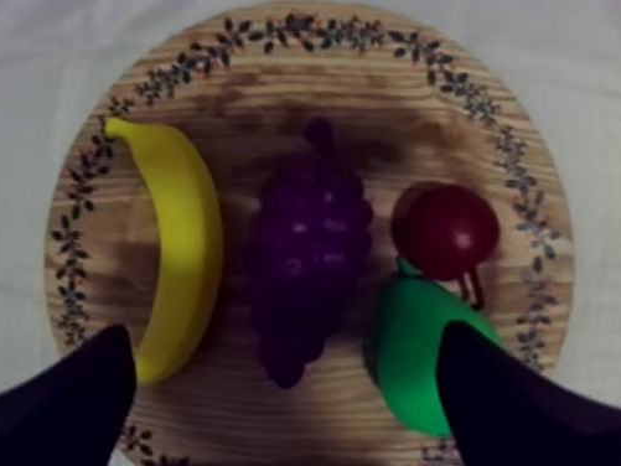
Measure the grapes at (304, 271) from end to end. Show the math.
True span: about 13.4 cm
Edge pixels: (282, 387), (332, 136)
Span in pixels = sqrt((332 - 282)^2 + (387 - 136)^2) = 256 px
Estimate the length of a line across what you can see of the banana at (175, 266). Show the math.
True span: about 12.5 cm
Edge pixels: (157, 124), (187, 361)
Span in pixels = sqrt((187 - 157)^2 + (361 - 124)^2) = 239 px
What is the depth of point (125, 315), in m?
0.261
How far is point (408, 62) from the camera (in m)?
0.250
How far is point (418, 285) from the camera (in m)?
0.233
